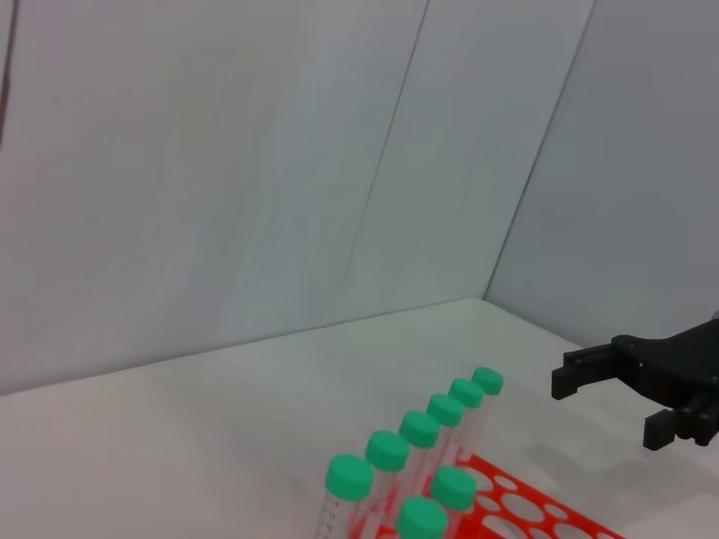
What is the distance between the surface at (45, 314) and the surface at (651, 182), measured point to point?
Taking depth into account, the surface at (45, 314) and the surface at (651, 182) are 768 mm apart.

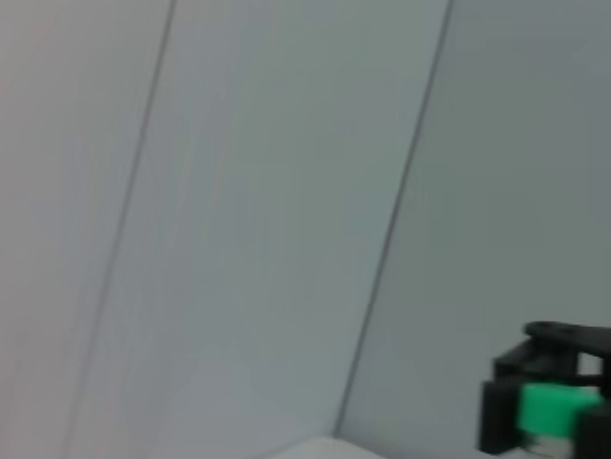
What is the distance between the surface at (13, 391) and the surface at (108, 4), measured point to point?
Taking depth into account, the surface at (13, 391) and the surface at (108, 4) are 201 mm apart.

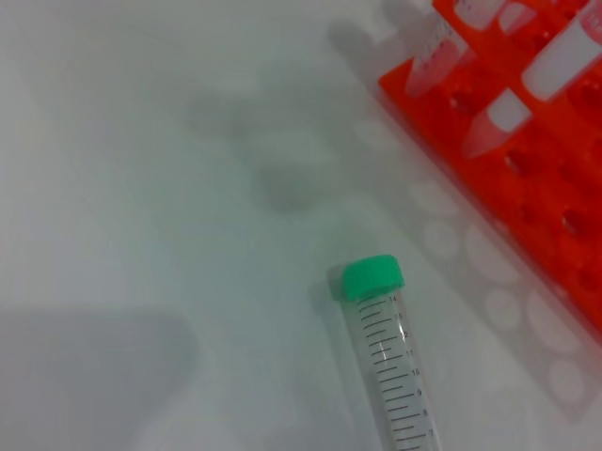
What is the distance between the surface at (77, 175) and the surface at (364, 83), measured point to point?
Taking depth into account, the surface at (77, 175) and the surface at (364, 83) are 129 mm apart.

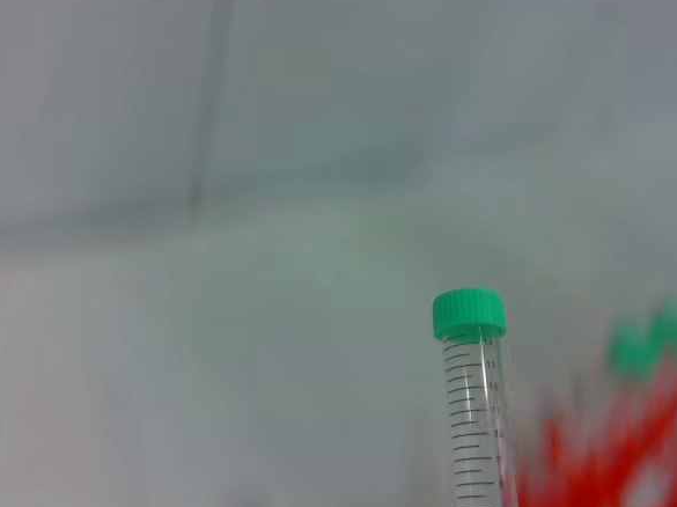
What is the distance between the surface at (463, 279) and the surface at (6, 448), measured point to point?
Taking depth into account, the surface at (463, 279) and the surface at (6, 448) are 321 mm apart.

